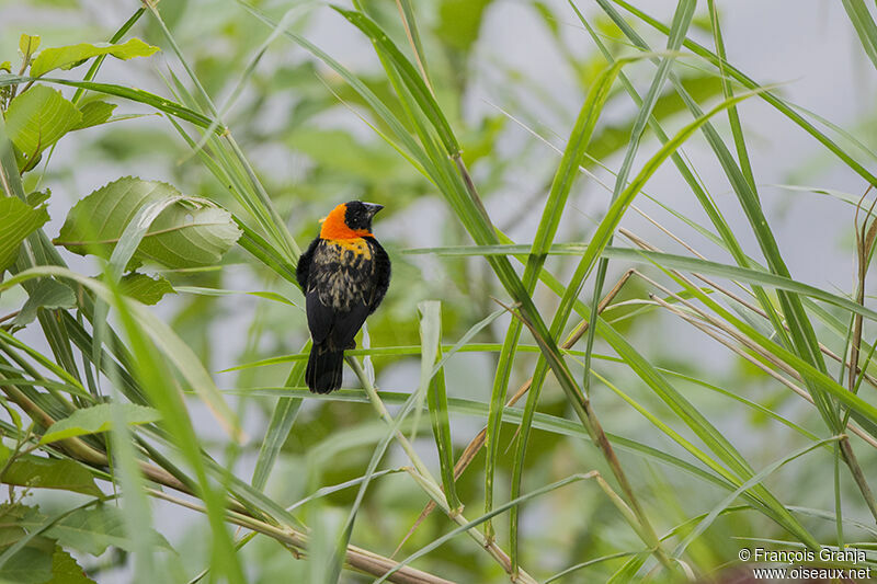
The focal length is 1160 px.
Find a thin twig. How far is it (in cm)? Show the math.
Position in the image: (509, 403)
Edge pixels: (390, 557), (631, 270)
Size in pixels = √((631 - 390)² + (557 - 270)²) = 375 px
True size ≈ 25.6 cm
Depth = focal length · true size / size in pixels = 1160 · 25.6 / 375 = 79.2 cm
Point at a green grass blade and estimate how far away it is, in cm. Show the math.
Position in the image: (437, 396)
Edge pixels: (426, 301), (453, 510)
Size in pixels = √((453 - 426)² + (510 - 301)²) = 211 px
True size ≈ 13.1 cm
Depth = focal length · true size / size in pixels = 1160 · 13.1 / 211 = 72.0 cm
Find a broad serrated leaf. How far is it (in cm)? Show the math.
Position in the image: (164, 233)
Edge pixels: (68, 216), (239, 236)
Size in pixels = √((239 - 68)² + (236 - 216)²) = 172 px
True size ≈ 11.0 cm
Depth = focal length · true size / size in pixels = 1160 · 11.0 / 172 = 74.2 cm
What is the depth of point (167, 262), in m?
0.751
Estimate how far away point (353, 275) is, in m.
1.029
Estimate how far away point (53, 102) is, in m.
0.703
